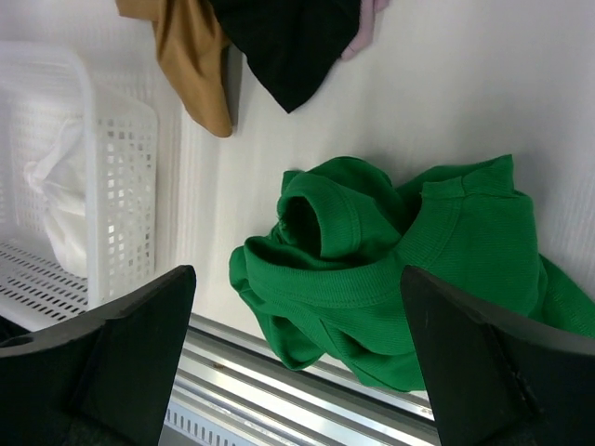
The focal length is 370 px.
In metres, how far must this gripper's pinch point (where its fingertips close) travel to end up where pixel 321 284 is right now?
0.075

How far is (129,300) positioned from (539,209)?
10.12 inches

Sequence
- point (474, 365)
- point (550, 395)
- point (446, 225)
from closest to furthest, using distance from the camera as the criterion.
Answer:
point (550, 395) → point (474, 365) → point (446, 225)

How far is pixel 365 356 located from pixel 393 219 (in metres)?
0.091

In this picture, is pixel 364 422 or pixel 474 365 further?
pixel 364 422

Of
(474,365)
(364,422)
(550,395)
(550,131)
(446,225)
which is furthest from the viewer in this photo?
(364,422)

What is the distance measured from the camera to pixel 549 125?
0.773ft

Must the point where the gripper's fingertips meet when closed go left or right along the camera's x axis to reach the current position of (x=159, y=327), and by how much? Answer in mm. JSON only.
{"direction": "left", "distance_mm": 42}

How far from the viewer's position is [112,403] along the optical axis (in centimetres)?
8.5

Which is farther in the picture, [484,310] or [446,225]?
[446,225]

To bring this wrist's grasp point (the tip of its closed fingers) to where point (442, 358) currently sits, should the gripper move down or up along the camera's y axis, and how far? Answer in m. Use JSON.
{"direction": "down", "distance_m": 0.020}

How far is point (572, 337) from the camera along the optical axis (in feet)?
0.249

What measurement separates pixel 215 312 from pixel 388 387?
217 millimetres

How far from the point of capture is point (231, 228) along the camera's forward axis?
1.184 ft

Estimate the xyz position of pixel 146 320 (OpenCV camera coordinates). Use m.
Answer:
(-0.044, 0.027, 0.103)

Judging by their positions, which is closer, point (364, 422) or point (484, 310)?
point (484, 310)

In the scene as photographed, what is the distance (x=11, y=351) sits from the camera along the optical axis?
65mm

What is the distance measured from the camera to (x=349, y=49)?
0.275 m

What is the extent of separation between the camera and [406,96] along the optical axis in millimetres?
270

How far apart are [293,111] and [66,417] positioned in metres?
0.281

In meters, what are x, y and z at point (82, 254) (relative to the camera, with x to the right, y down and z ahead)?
(-0.224, 0.028, 0.369)

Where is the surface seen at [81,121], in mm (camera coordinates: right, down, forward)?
(-253, -122, 414)

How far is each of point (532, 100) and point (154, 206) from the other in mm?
351

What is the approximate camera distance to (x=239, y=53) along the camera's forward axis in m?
0.326

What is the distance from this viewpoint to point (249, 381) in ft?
1.269

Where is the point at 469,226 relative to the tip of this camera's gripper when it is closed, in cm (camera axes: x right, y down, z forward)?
(10.0, -2.0, 6.4)

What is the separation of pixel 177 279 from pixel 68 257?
0.321m
